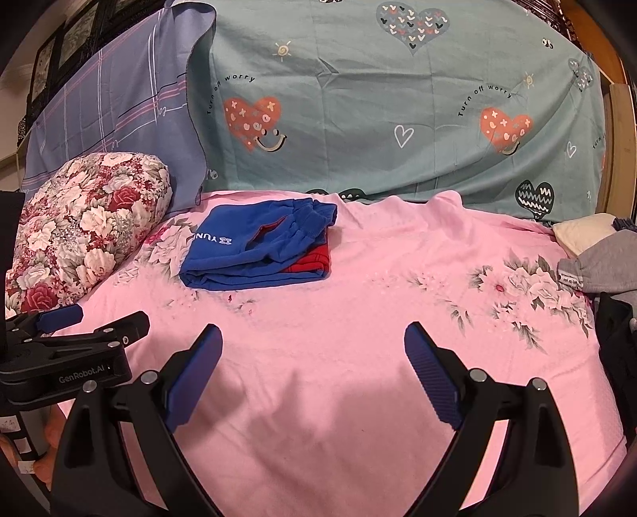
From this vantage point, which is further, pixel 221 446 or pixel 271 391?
pixel 271 391

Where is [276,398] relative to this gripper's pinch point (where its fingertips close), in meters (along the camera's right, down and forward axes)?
(-0.036, 0.088, 0.063)

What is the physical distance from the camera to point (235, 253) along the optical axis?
30.9 centimetres

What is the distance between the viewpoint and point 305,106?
443 mm

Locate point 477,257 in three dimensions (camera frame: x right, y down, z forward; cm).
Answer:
(26.5, -0.3, 33.8)

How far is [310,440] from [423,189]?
1.619ft

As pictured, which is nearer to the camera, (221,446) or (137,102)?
(221,446)

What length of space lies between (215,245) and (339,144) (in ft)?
1.10

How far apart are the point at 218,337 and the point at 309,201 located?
0.30 meters

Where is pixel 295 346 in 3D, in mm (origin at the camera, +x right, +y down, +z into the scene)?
(-21, 90, 243)

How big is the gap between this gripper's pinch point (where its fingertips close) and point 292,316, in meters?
0.15

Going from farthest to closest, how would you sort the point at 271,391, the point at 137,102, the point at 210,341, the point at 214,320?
the point at 137,102, the point at 214,320, the point at 271,391, the point at 210,341

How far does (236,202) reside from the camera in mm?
512

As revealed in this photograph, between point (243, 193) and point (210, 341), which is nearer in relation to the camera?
point (210, 341)

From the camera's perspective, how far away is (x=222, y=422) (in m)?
0.17

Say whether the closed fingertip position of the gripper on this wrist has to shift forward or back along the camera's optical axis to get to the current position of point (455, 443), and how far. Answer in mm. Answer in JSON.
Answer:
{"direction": "back", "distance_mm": 86}

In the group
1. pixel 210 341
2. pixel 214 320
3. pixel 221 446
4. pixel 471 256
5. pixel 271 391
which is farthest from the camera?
pixel 471 256

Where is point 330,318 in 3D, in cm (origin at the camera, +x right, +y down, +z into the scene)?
(1.7, 6.7, 27.3)

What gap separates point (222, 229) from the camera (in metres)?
0.35

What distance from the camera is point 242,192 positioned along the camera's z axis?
0.53 metres

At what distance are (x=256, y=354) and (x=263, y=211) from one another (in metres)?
0.24

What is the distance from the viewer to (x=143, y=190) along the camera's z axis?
0.41 m

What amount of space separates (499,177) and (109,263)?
0.84m

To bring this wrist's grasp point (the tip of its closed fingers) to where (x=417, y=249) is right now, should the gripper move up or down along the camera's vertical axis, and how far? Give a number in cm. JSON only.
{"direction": "up", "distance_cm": 5.1}

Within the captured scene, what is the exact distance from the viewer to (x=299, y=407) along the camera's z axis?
0.605ft

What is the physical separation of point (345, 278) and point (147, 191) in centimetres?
44.5

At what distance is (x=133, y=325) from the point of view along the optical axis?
4.94 inches
